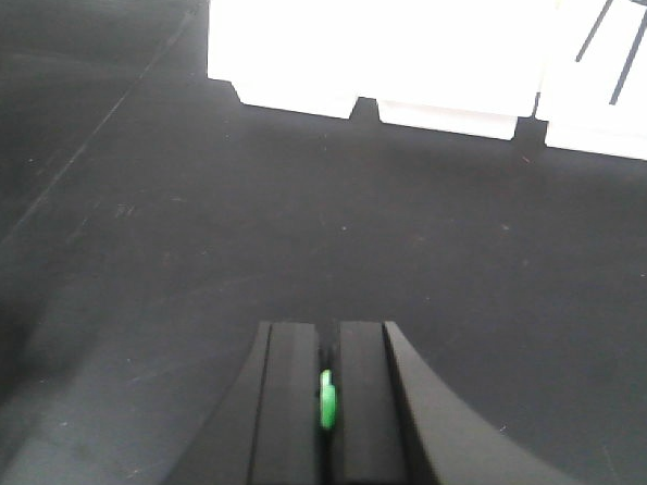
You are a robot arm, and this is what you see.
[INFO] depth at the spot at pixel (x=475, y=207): 0.467 m.
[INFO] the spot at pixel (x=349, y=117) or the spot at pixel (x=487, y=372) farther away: The spot at pixel (x=349, y=117).
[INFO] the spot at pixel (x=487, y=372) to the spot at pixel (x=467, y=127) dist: 0.234 m.
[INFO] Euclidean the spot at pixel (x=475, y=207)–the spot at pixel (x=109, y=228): 0.339 m.
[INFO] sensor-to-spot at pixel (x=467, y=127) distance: 0.504 m.
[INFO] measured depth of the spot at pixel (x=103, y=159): 0.575 m.
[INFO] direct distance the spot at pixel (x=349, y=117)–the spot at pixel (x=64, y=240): 0.304 m.
